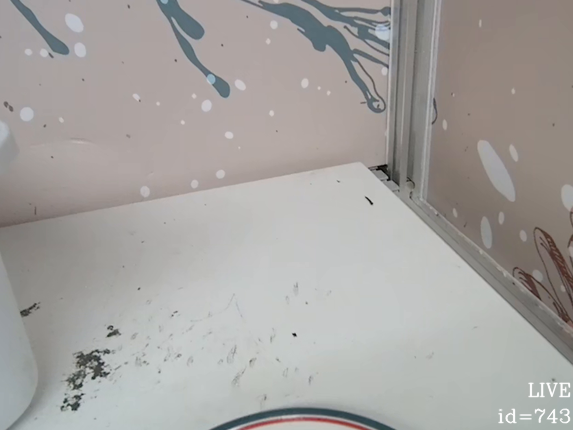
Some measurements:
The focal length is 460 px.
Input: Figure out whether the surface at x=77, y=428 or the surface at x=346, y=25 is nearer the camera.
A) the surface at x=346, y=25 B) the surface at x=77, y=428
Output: B
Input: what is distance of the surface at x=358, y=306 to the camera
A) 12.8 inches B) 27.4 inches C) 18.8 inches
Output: A
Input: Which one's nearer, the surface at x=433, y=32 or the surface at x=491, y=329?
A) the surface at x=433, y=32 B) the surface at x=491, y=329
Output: B
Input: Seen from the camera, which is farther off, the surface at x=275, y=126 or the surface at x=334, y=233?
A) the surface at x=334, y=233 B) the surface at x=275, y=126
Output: B
